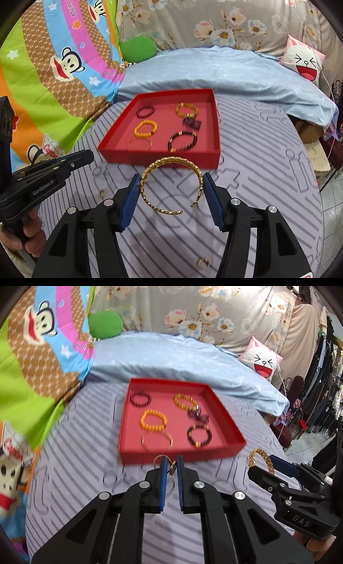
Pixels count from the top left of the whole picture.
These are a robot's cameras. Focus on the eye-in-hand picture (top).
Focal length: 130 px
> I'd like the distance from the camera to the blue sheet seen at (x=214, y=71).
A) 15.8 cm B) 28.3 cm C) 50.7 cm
C
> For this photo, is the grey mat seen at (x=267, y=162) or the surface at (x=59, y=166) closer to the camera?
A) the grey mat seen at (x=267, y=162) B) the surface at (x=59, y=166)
B
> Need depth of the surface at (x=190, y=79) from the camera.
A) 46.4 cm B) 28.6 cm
A
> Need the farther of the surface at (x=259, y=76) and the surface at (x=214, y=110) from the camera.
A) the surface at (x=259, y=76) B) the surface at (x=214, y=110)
A
